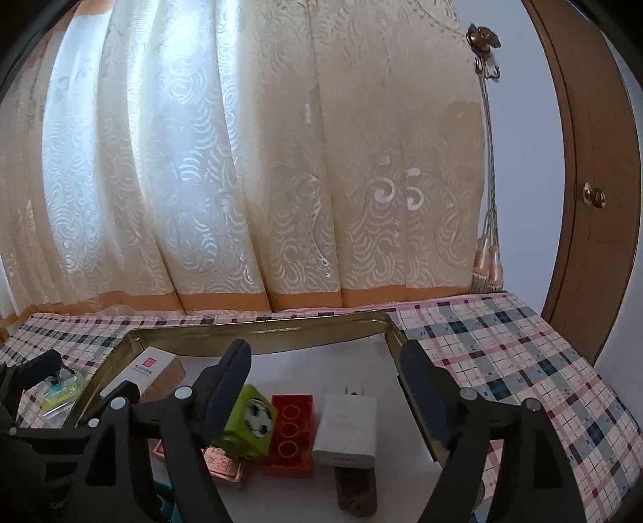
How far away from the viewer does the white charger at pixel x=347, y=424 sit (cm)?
The camera is 13.1 centimeters from the white charger at pixel x=347, y=424.
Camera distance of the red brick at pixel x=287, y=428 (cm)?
Depth: 14.6 centimeters.
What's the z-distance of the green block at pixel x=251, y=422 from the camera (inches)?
About 4.7 inches from the camera.
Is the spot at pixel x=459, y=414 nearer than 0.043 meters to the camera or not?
No.
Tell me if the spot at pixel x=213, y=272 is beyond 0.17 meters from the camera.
Yes.
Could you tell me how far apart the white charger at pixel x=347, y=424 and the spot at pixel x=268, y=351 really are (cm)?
They're about 13.2 centimeters apart.
